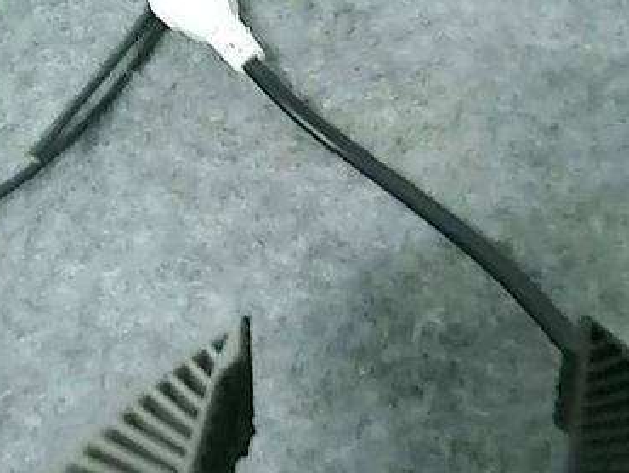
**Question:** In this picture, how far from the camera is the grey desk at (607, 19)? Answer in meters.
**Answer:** 0.17 meters

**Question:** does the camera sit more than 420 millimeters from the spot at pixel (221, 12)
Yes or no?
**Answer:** No

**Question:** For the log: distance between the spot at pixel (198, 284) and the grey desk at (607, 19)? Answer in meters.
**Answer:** 0.11 meters

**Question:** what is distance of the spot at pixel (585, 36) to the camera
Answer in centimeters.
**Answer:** 17 centimeters

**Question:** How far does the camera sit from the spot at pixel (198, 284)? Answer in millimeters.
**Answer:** 177 millimeters

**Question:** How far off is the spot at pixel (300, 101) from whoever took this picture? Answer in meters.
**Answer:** 0.18 meters

